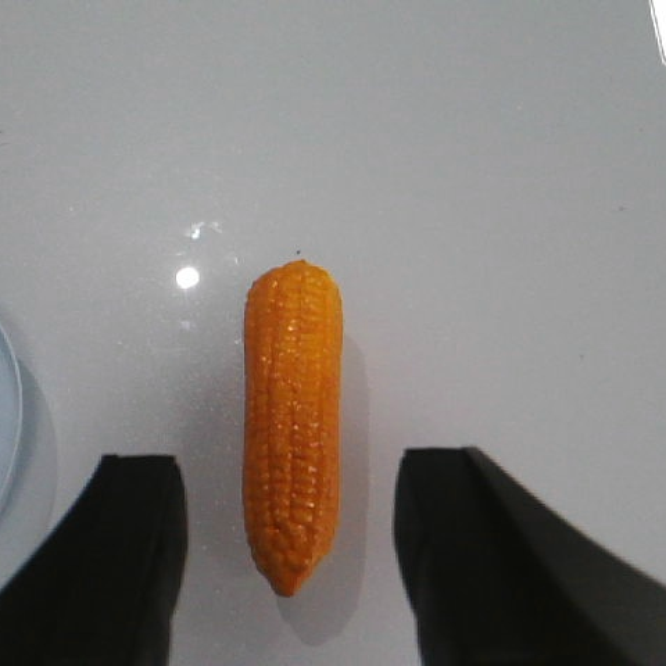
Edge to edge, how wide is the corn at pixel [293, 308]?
Somewhere near 3.7 centimeters.
